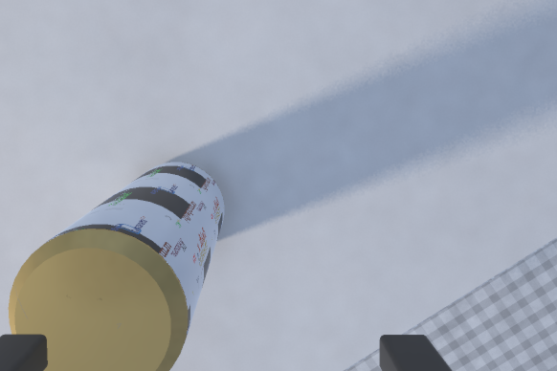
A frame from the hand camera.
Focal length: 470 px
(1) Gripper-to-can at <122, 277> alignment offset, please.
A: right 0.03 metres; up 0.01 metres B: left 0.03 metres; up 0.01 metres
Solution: B
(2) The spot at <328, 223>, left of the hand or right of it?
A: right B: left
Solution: A
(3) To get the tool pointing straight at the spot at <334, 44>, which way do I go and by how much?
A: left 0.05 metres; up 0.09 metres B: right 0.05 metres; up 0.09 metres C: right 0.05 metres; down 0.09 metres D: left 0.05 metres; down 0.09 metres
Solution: B
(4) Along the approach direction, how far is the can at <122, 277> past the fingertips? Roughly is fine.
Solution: 0.02 metres
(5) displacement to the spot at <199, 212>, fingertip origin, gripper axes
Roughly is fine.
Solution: Left 0.01 metres; up 0.01 metres; forward 0.09 metres
